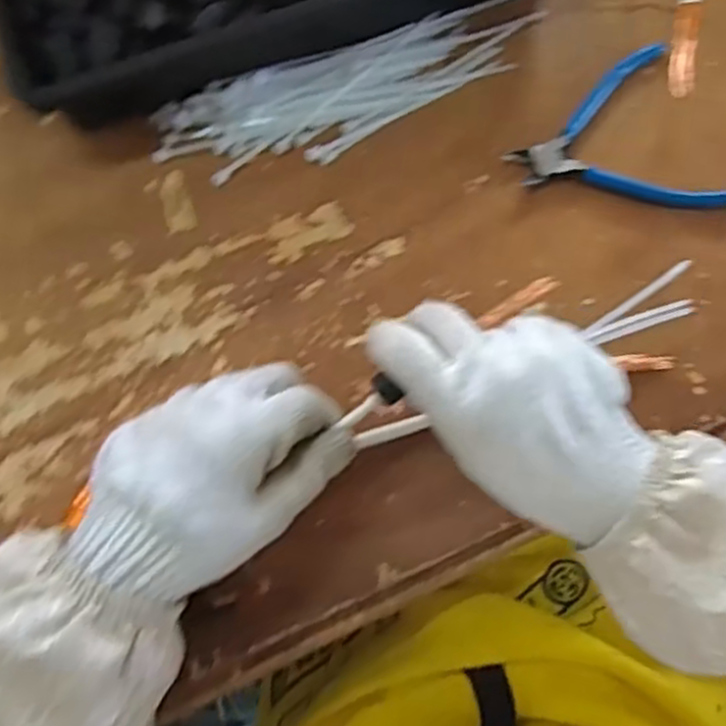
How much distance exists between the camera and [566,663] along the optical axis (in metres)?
0.47

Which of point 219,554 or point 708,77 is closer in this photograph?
point 219,554

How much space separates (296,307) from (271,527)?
0.15 meters

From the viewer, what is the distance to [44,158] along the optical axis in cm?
52.0

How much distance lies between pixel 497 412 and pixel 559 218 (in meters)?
0.20

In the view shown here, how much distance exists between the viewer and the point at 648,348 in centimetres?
45.2

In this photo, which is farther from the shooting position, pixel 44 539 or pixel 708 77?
pixel 708 77

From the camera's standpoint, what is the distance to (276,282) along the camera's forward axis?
0.48 meters

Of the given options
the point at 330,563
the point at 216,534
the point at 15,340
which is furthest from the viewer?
the point at 15,340

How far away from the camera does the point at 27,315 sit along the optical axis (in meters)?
0.49

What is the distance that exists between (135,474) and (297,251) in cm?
17.9

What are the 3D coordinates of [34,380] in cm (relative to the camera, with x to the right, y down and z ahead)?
(-18.7, 0.4, 48.8)

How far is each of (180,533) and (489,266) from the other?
0.24 m

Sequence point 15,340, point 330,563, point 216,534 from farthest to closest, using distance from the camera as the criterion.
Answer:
point 15,340 → point 330,563 → point 216,534

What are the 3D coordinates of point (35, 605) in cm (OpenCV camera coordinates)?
(-12.9, 9.5, 35.3)

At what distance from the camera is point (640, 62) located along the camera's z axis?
482 millimetres

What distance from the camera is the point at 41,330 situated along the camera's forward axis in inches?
19.34

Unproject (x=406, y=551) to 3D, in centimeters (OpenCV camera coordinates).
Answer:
(3.0, 10.2, 44.6)

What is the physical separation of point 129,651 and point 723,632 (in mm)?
251

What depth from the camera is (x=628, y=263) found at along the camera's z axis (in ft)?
1.52

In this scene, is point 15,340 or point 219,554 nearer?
point 219,554

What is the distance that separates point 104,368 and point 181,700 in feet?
0.62

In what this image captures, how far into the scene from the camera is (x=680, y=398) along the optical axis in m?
0.44
